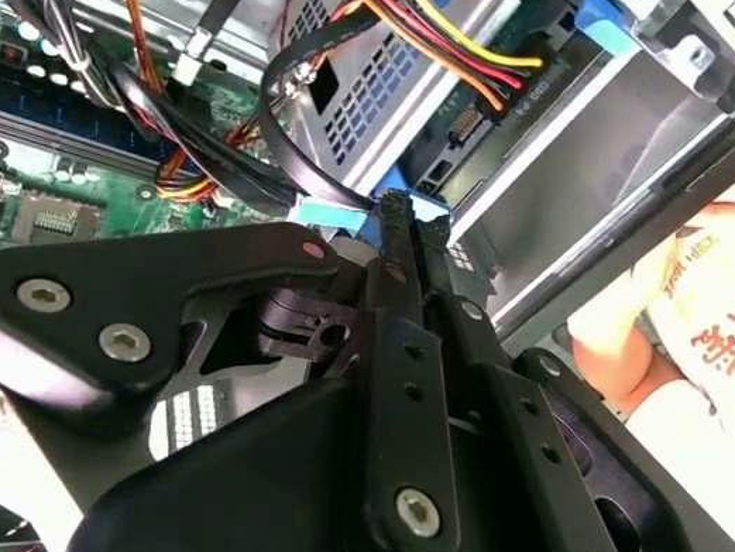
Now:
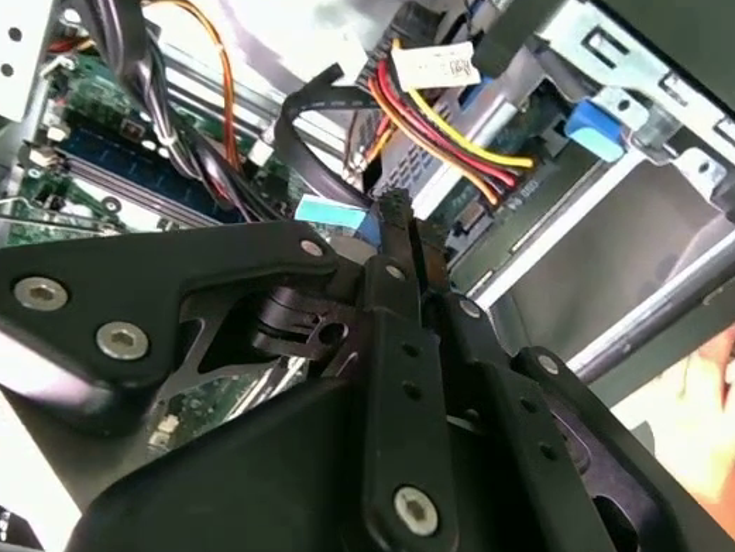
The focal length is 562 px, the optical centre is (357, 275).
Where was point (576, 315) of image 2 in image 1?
[541, 213]
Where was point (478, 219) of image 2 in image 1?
[475, 128]
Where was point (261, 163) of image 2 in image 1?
[189, 83]
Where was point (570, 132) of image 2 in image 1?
[584, 25]
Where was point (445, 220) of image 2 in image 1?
[434, 133]
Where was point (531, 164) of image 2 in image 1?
[540, 63]
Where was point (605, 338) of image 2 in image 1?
[590, 235]
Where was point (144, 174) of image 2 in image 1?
[38, 108]
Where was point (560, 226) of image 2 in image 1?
[554, 127]
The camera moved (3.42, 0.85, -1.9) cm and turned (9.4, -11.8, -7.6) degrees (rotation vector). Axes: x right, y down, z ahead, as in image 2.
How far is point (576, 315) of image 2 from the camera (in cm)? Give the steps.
Same point in image 1: (541, 213)
Lens distortion: small
Without the rotation = (541, 213) rotated by (-9.4, 11.8, 7.6) degrees = (681, 340)
Shift in x = 681 - 576 = 105 px
Pixels from centre = 681 - 357 = 324 px
Depth = (focal length * move right - pixels from centre * move ahead) / shift = (562 * 3.42 - 324 * (-1.9)) / 105 = (1922.04 - (-615.6)) / 105 = 2537.64 / 105 = 24.2 cm
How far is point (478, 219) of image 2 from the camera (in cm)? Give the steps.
Same point in image 1: (475, 128)
Lens distortion: small
Without the rotation = (475, 128) rotated by (-9.4, 11.8, 7.6) degrees = (611, 242)
Shift in x = 611 - 478 = 133 px
Pixels from centre = 611 - 357 = 254 px
Depth = (focal length * move right - pixels from centre * move ahead) / shift = (562 * 3.42 - 254 * (-1.9)) / 133 = (1922.04 - (-482.6)) / 133 = 2404.64 / 133 = 18.1 cm
